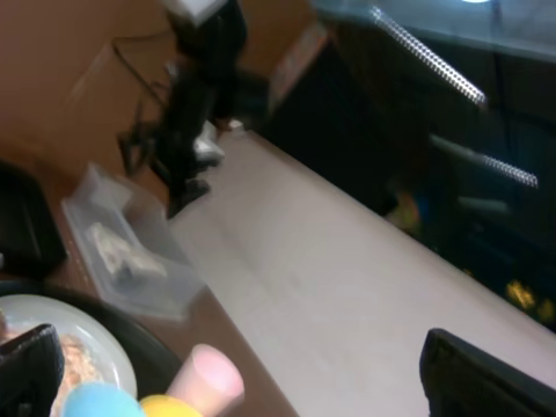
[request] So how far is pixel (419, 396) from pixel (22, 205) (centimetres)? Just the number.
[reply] 73.2
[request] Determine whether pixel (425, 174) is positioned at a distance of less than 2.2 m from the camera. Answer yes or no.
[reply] no
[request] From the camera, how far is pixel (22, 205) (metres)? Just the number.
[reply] 0.606
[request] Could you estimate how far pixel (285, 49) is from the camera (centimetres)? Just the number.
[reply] 106.4
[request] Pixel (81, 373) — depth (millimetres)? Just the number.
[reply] 382
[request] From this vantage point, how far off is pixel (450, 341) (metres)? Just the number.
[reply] 0.088
